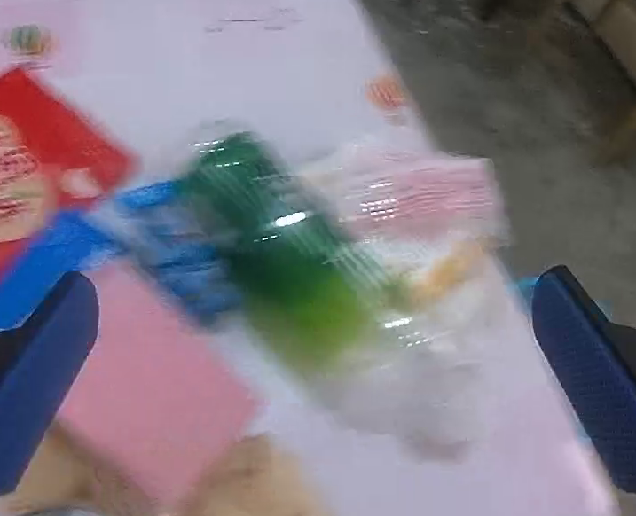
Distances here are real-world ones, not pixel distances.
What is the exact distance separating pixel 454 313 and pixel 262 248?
0.140 meters

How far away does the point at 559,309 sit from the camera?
10.5 centimetres

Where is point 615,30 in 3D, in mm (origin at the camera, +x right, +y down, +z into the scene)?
(952, -668, 1430)

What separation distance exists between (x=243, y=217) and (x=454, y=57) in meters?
1.152

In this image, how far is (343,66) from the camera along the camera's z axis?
432 millimetres

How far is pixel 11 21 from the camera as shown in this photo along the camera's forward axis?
1.175ft

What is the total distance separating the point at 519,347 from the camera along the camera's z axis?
0.353 m

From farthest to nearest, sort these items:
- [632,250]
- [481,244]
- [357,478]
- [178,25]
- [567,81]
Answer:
[567,81]
[632,250]
[178,25]
[481,244]
[357,478]

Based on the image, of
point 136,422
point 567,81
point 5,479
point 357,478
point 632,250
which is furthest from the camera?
point 567,81

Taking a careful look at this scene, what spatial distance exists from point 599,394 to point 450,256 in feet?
0.807

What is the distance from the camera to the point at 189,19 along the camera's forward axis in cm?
41.0

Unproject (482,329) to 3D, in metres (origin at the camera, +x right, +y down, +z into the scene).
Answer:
(0.108, 0.051, 0.352)

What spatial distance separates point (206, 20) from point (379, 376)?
310 millimetres

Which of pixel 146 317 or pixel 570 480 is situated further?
pixel 570 480

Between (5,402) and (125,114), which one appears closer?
(5,402)

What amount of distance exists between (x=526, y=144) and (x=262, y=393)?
1.074 meters

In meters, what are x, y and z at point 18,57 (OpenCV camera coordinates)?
(-0.228, -0.139, 0.345)

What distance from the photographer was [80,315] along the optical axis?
106 mm

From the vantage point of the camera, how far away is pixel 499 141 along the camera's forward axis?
1.157 meters

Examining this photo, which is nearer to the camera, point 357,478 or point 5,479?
point 5,479

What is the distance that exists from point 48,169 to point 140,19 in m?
0.165

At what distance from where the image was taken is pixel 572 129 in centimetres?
126.3

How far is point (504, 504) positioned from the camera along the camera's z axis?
298 mm
